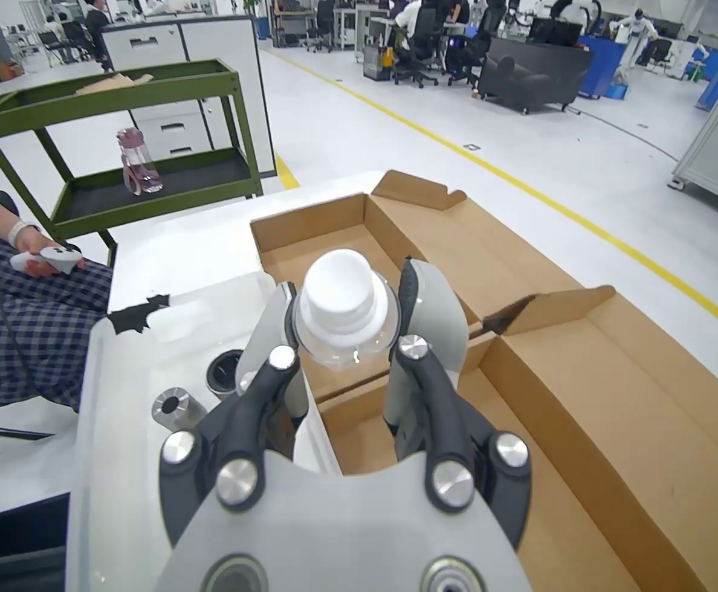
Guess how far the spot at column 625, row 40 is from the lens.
328.2 cm or so.

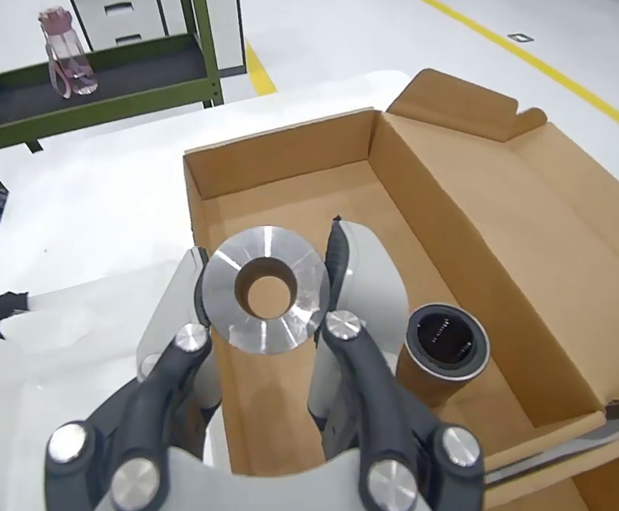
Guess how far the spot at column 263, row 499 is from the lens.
5.6 cm or so.

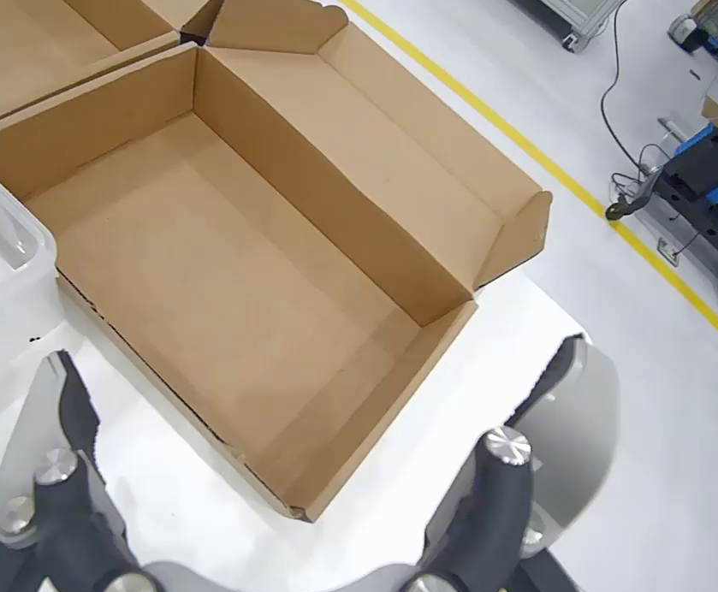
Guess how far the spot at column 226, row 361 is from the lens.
30.5 cm or so.

